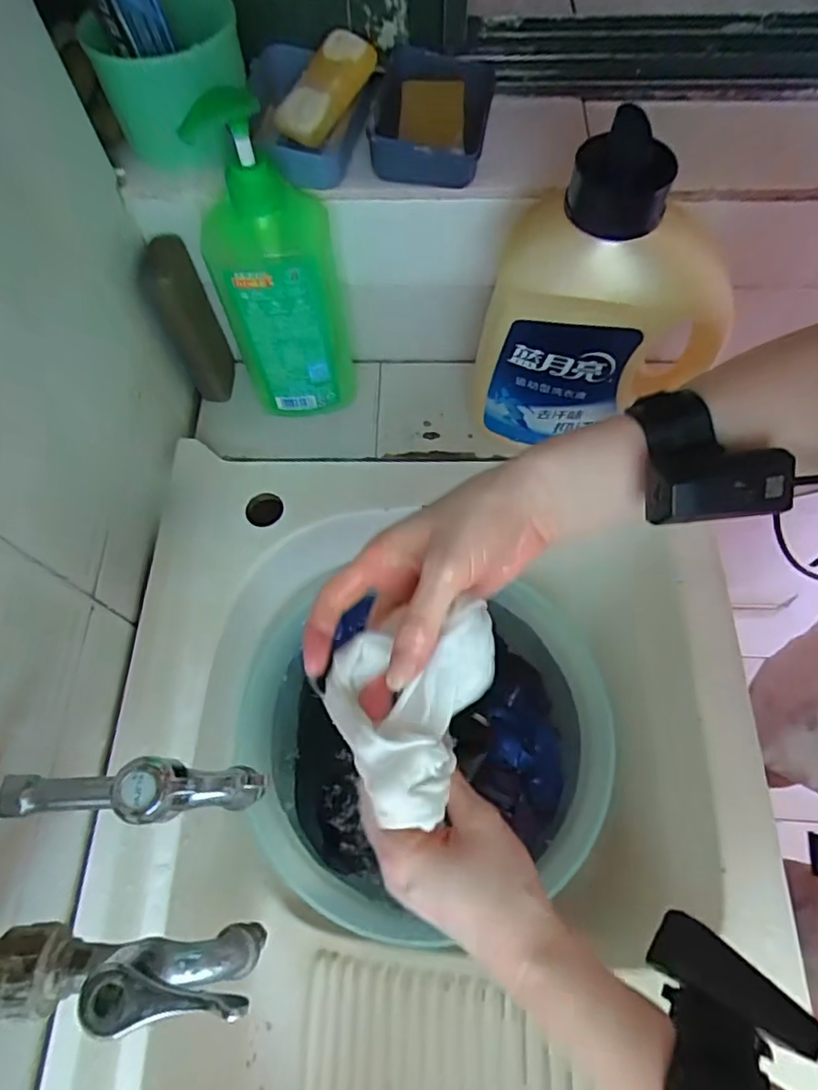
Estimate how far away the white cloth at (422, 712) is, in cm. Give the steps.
Endpoints: (484, 601), (382, 828)
Actual size ≈ 12.9 cm
Size in pixels = √((484 - 382)² + (828 - 601)²) = 249 px
Focal length ≈ 600 px
Distance from the camera = focal length · actual size / size in pixels = 600 · 12.9 / 249 = 31.1 cm
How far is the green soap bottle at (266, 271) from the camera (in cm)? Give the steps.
Endpoints: (235, 87), (299, 416)
Actual size ≈ 26.2 cm
Size in pixels = √((299 - 235)² + (416 - 87)²) = 335 px
Distance from the camera = focal length · actual size / size in pixels = 600 · 26.2 / 335 = 46.9 cm
